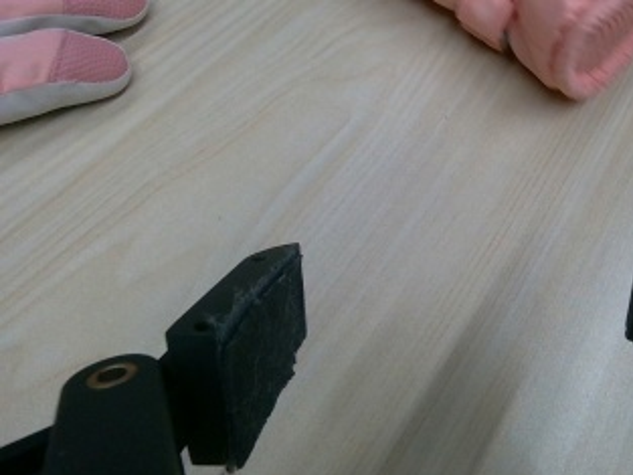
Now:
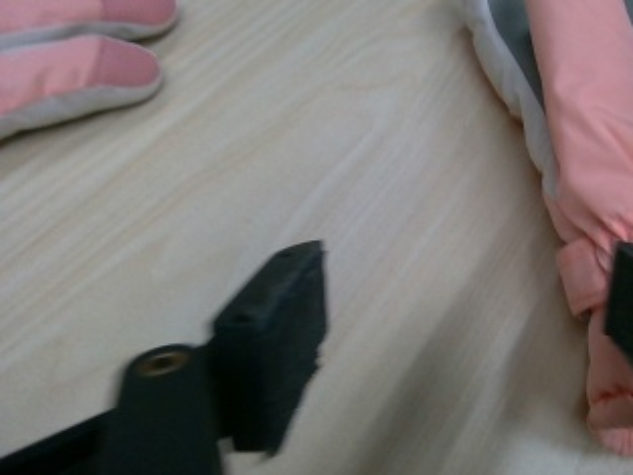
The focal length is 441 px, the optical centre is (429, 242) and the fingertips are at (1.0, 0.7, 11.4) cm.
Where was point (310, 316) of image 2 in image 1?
[281, 322]
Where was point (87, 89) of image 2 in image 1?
[50, 85]
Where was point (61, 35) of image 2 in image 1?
[22, 29]
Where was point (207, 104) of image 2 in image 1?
[178, 98]
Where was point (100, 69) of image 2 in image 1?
[62, 64]
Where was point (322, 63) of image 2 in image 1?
[299, 55]
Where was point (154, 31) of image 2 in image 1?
[124, 24]
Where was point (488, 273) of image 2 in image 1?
[469, 269]
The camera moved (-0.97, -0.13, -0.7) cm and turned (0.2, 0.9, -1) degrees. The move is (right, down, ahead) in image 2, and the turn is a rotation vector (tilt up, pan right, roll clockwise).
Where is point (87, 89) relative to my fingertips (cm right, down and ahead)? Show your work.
Same point in image 1: (50, 85)
Lens distortion: small
Without the rotation = (50, 85) rotated by (-0.2, -0.9, 1) degrees = (41, 78)
Shift in x = 41 - 87 = -46 px
Pixels from centre = 41 - 429 = -388 px
Depth = (focal length · move right - pixels from centre · move ahead) / shift = (441 · (-0.97) - (-388) · (-0.7)) / (-46) = (-427.77 - 271.6) / (-46) = -699.37 / (-46) = 15.2 cm
Right of the camera = (x - centre x) · depth / focal length = (87 - 429) · 15.2 / 441 = -11.8 cm
Down from the camera = (y - centre y) · depth / focal length = (89 - 242) · 15.2 / 441 = -5.3 cm
Offset = (right, down, depth) - fingertips = (-11.8, -5.3, 15.2) - (1.0, 0.7, 11.4) = (-12.8, -6.0, 3.8) cm
Between the fingers? no
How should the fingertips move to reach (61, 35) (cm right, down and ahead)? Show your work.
Same point in image 1: (22, 29)
Lens distortion: small
Without the rotation = (22, 29) rotated by (-0.2, -0.9, 1) degrees = (14, 21)
Shift in x = 14 - 61 = -47 px
Pixels from centre = 14 - 429 = -415 px
Depth = (focal length · move right - pixels from centre · move ahead) / shift = (441 · (-0.97) - (-415) · (-0.7)) / (-47) = (-427.77 - 290.5) / (-47) = -718.27 / (-47) = 15.3 cm
Right of the camera ≈ -12.9 cm
Down from the camera ≈ -7.3 cm
Offset = (right, down, depth) - fingertips = (-12.9, -7.3, 15.3) - (1.0, 0.7, 11.4) = (-13.9, -8.0, 3.9) cm
Between the fingers? no
